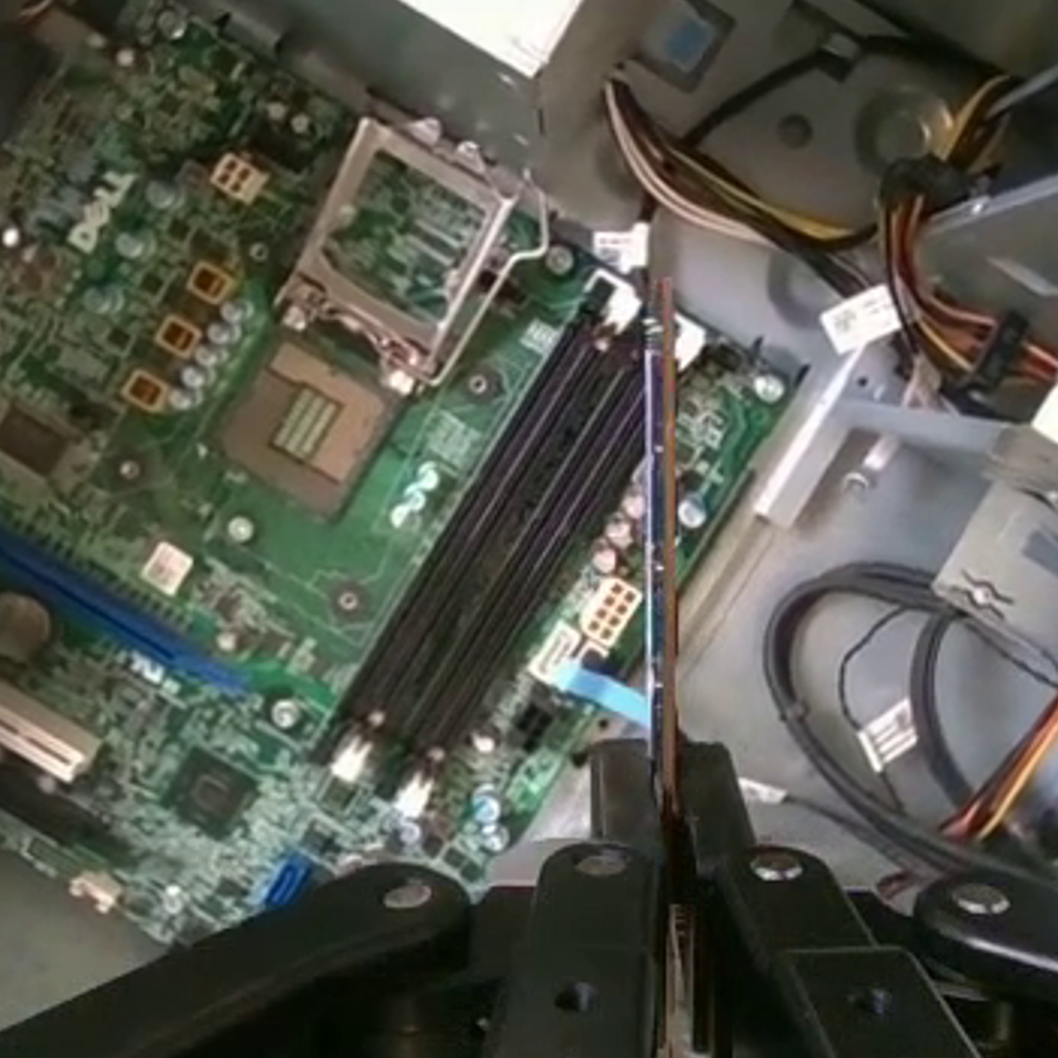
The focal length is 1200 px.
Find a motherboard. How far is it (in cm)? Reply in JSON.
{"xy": [212, 562], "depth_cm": 35.2}
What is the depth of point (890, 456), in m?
0.347
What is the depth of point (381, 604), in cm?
35.4
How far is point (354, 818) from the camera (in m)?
0.357
